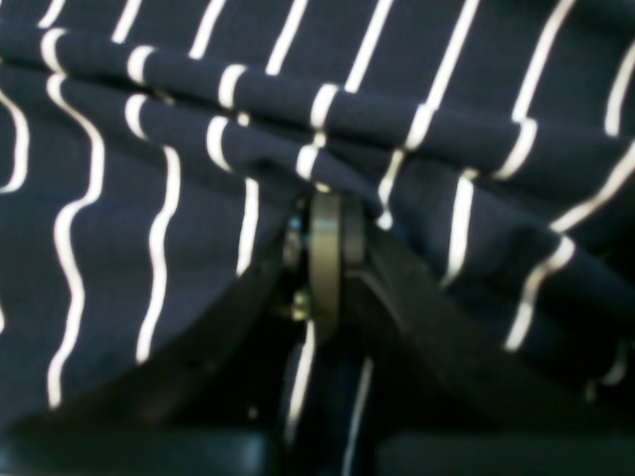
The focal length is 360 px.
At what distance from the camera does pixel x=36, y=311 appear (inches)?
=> Around 5.1 inches.
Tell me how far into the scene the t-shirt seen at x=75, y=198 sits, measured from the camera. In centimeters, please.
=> Around 12.8 centimeters.
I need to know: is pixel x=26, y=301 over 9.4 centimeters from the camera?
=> Yes.
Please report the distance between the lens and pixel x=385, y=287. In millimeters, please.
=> Around 77 millimeters.
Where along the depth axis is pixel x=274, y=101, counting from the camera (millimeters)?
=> Around 114 millimeters.
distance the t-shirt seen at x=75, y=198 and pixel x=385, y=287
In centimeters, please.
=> Around 11.3 centimeters.
